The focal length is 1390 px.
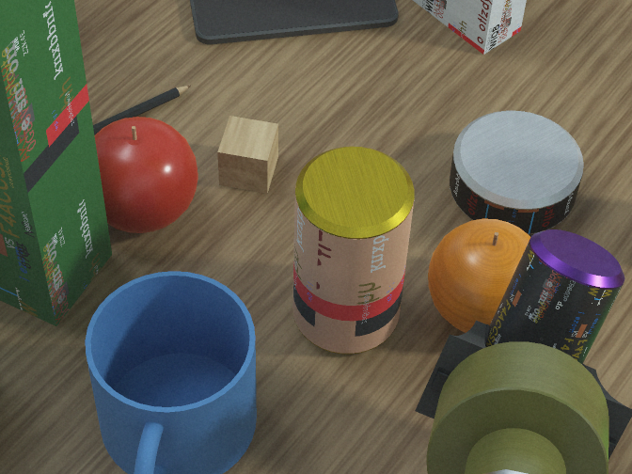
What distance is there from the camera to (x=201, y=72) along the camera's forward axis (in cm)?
98.5

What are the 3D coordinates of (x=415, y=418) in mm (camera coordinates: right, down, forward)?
(58, 107, 815)

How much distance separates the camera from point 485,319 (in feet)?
2.66

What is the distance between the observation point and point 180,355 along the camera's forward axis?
2.735ft

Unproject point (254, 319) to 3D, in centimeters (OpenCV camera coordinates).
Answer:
(-3.8, 5.1, 85.6)

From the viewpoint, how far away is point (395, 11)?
1.02 meters

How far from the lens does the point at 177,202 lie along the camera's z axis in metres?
0.86

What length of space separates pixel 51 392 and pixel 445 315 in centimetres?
23.7

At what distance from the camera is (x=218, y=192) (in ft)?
3.01

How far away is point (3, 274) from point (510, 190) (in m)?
0.32

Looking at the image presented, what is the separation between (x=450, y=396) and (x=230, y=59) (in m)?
0.41

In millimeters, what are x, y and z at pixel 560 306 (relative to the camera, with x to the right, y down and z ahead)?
(123, 35, 700)

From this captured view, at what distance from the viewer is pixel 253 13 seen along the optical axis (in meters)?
1.01

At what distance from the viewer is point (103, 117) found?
956 millimetres

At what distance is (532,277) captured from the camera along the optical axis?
2.315 feet

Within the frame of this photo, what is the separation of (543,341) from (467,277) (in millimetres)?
106

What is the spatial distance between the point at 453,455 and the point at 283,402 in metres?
0.19
